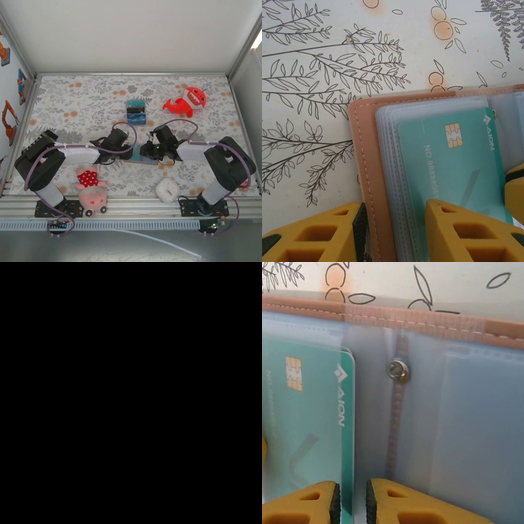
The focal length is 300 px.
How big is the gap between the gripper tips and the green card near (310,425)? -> ~3.1 centimetres.
